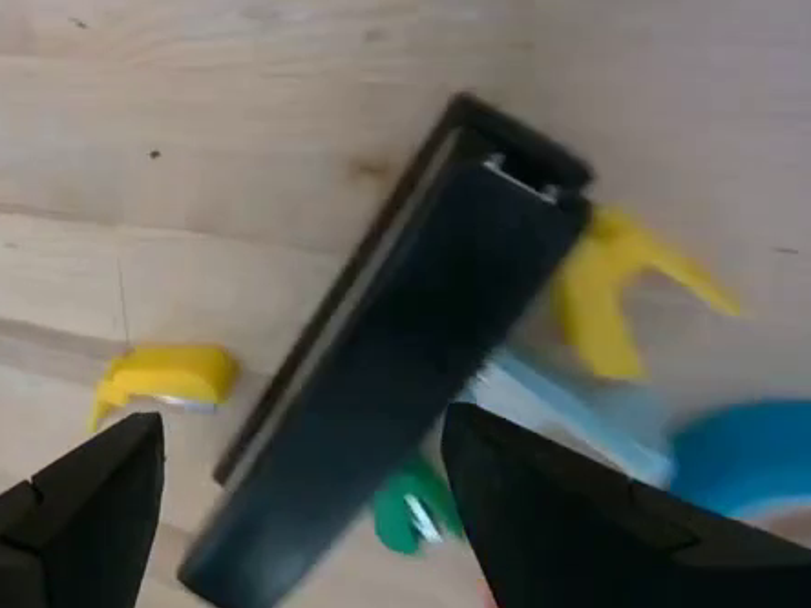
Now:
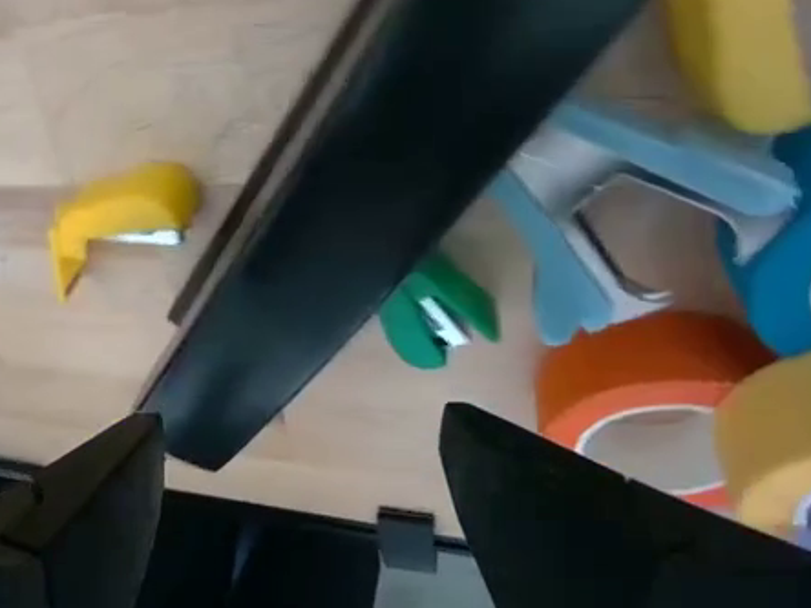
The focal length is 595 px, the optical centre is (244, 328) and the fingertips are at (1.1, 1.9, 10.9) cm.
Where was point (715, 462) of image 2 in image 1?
out of view
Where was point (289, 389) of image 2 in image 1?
[310, 558]
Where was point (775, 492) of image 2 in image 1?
out of view
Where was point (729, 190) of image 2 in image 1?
[624, 454]
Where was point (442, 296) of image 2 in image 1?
[422, 495]
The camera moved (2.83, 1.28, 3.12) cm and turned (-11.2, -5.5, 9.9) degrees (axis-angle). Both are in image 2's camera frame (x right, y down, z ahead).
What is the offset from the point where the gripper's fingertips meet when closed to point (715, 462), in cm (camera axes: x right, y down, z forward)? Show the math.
In image 1: out of view, so can't triangulate
Depth by eye ≈ 16.1 cm
Right of the camera ≈ 12.9 cm
Down from the camera ≈ 3.7 cm
From the fingertips = (right, down, depth) − fingertips = (12.9, 3.7, 16.1) − (1.1, 1.9, 10.9) = (11.8, 1.8, 5.2) cm
Between the fingers? no
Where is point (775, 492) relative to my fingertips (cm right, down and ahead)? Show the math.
In image 1: out of view, so can't triangulate
Depth by eye ≈ 12.5 cm
Right of the camera ≈ 11.3 cm
Down from the camera ≈ 3.5 cm
From the fingertips = (right, down, depth) − fingertips = (11.3, 3.5, 12.5) − (1.1, 1.9, 10.9) = (10.2, 1.6, 1.6) cm
Between the fingers? no
